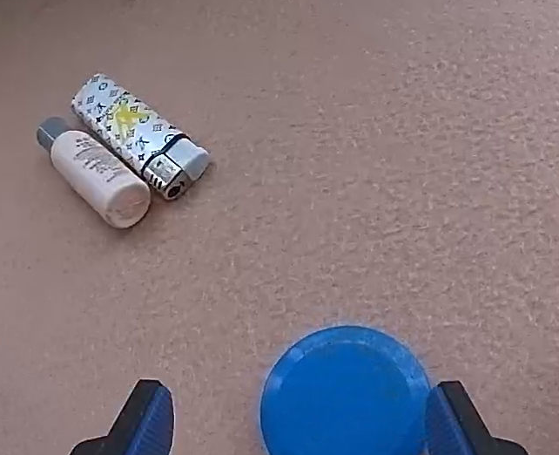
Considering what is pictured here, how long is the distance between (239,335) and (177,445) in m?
0.043

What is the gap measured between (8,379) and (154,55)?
0.156 metres

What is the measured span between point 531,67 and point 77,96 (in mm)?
191

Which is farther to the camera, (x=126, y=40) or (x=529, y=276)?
(x=126, y=40)

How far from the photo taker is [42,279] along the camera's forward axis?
0.678 ft

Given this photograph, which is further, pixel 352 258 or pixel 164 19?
pixel 164 19

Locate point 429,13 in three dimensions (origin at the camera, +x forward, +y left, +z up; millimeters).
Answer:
(199, -60, 87)

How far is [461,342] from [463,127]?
0.242ft

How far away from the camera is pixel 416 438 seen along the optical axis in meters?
0.132

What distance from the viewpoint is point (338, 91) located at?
7.73 inches

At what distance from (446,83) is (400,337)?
0.306 feet

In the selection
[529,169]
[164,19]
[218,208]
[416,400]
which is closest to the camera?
[416,400]

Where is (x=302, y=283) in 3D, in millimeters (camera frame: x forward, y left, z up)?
(172, -7, -18)

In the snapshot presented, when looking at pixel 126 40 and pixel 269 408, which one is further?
pixel 126 40

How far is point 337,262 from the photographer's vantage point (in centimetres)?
17.1

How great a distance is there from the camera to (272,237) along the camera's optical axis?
0.596ft

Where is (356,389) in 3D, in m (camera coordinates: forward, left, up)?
(0.141, -0.021, -0.044)

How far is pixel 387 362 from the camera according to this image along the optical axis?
0.463ft

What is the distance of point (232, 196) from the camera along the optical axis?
19.3 centimetres

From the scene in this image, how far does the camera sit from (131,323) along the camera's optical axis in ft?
0.609

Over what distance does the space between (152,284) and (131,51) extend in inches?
4.74

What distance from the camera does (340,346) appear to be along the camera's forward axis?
0.147m

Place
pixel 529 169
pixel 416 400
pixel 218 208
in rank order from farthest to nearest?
pixel 218 208, pixel 529 169, pixel 416 400
